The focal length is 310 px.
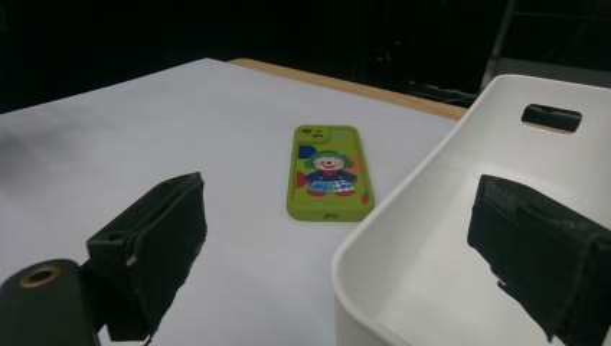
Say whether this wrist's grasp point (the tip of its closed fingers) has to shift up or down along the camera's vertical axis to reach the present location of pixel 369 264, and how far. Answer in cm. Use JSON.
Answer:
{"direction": "down", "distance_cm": 3.6}

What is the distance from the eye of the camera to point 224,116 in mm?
438

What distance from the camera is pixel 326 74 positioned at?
1.632 meters

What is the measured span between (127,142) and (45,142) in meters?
0.105

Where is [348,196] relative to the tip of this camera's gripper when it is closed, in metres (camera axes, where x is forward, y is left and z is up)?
(0.160, -0.029, -0.015)

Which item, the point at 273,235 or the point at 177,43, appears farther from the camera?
the point at 177,43

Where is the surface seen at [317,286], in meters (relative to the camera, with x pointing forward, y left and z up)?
(0.212, -0.009, -0.077)

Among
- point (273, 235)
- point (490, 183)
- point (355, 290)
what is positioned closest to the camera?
point (490, 183)

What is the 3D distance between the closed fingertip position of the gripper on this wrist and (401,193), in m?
0.049

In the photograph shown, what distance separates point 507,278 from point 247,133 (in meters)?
0.347

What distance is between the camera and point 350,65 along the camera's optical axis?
1.566 metres

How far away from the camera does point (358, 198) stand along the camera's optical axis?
10.68 inches

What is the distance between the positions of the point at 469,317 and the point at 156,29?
128.9cm

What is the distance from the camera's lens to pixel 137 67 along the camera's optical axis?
110.4cm

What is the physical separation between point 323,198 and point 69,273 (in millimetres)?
224

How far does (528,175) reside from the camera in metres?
0.291

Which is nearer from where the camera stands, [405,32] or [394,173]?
[394,173]

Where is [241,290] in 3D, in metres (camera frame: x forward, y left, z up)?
(0.211, 0.043, -0.080)

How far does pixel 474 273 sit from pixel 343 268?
148 millimetres

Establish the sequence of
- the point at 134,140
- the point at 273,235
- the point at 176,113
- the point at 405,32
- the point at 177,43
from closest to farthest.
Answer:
the point at 273,235
the point at 134,140
the point at 176,113
the point at 177,43
the point at 405,32

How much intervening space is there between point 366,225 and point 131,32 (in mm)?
1220

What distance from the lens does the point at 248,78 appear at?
0.566 meters

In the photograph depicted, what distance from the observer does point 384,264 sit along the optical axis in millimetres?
166

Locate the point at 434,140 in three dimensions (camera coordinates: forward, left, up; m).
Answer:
(0.368, -0.153, 0.037)

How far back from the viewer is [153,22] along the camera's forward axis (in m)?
1.116

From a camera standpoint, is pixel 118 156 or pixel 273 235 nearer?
pixel 273 235

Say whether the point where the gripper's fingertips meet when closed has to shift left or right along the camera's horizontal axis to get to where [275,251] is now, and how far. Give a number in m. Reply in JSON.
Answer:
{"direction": "left", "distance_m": 0.031}
